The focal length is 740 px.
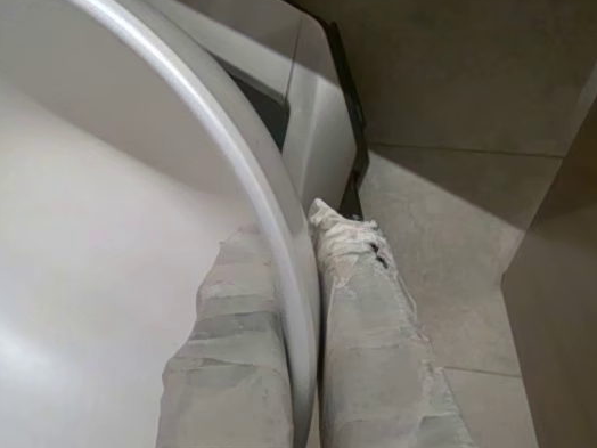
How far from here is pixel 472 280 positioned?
1.10 meters

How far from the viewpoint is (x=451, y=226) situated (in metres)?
1.09

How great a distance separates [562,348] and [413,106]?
1.617ft

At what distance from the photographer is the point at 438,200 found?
1.09 m

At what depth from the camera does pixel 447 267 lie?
1102 mm

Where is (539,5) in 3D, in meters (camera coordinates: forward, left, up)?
(1.019, -0.315, 0.286)

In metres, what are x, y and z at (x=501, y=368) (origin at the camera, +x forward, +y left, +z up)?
(1.115, -0.303, -0.217)

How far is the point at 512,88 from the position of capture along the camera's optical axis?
3.423ft

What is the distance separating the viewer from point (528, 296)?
87.0 centimetres

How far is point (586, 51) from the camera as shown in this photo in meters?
1.02

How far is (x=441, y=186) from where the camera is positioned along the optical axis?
3.551 feet

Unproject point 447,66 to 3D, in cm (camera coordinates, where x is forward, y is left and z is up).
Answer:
(105.1, -20.2, 21.5)

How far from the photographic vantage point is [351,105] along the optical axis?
870mm

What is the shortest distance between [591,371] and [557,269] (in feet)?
0.77
